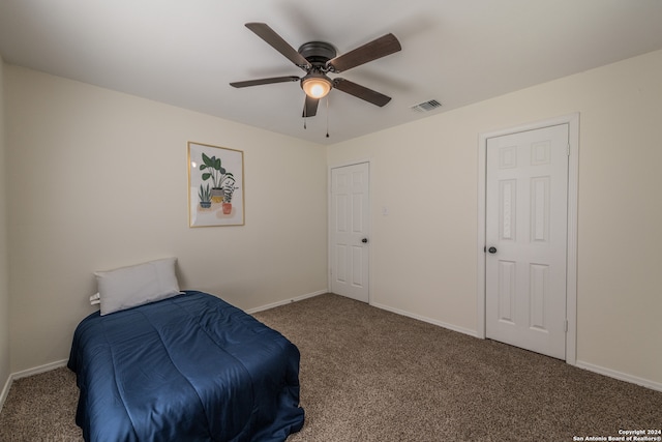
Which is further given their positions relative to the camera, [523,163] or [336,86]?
[523,163]

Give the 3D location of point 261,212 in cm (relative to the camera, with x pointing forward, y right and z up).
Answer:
(361, -93, 11)

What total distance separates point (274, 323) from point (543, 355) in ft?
8.78

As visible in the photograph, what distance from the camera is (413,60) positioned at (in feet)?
6.64

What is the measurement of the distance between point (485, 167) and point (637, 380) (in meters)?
2.01

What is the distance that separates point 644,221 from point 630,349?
38.4 inches

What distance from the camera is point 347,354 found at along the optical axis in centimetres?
249

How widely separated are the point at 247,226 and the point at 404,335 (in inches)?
89.3

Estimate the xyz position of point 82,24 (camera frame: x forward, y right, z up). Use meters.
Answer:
(1.64, -1.51, 1.19)

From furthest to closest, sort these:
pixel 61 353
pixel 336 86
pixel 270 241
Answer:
pixel 270 241 > pixel 61 353 > pixel 336 86

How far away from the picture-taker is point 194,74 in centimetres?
221

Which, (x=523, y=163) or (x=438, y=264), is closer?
(x=523, y=163)

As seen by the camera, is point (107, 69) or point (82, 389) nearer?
point (82, 389)

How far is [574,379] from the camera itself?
81.9 inches

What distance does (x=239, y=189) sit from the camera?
337 cm

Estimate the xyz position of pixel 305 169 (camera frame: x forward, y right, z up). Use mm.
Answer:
(4086, -383, 782)

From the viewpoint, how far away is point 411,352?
8.27 ft

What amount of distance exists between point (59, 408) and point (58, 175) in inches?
69.0

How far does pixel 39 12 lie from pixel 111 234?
166 centimetres

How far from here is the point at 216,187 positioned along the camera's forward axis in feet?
10.4

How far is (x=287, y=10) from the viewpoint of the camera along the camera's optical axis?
1554 mm

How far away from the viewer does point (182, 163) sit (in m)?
2.92

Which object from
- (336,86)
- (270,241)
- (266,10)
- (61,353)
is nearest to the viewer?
(266,10)
